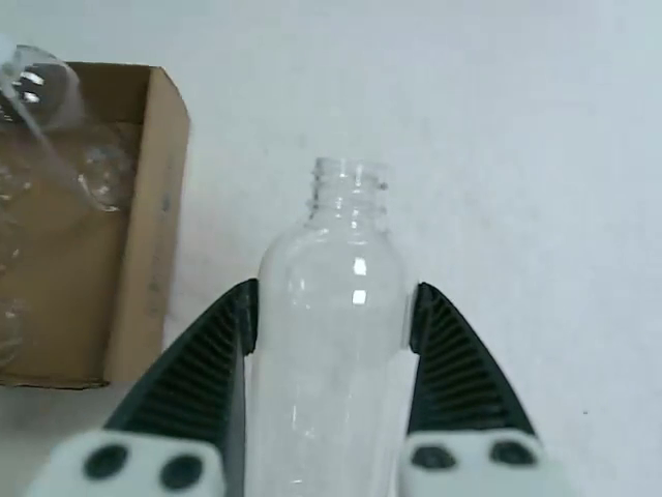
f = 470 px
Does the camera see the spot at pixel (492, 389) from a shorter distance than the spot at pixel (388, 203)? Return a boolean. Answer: true
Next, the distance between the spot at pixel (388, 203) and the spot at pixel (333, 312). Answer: about 16.0cm
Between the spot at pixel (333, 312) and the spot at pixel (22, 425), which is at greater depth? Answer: the spot at pixel (22, 425)
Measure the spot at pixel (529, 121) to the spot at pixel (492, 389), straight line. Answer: about 25.6cm
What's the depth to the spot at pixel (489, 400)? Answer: about 9.2cm
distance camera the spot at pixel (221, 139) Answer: about 29.4cm
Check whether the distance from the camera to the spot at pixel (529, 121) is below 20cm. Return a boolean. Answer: false
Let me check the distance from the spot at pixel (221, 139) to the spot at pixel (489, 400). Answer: about 24.8cm
